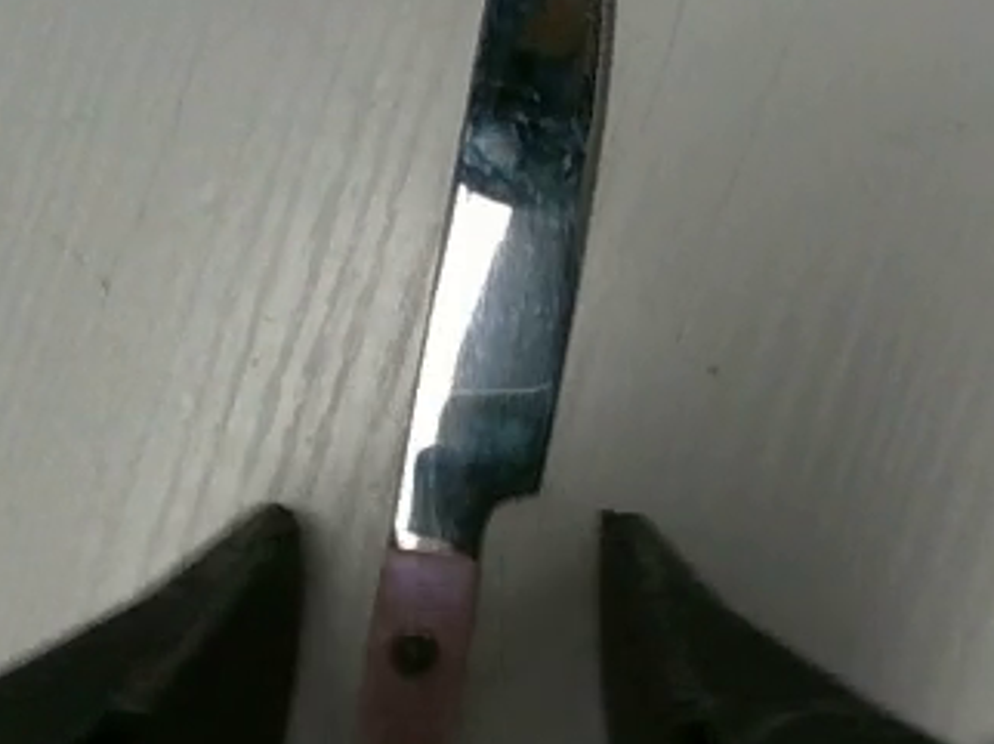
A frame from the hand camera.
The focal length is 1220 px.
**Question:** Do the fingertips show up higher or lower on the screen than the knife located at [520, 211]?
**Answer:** Lower.

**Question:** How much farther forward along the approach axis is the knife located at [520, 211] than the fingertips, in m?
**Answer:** Approx. 0.030 m.

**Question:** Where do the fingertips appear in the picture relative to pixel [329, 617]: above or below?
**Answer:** Above.

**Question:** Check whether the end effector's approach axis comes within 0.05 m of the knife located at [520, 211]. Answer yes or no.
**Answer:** Yes.

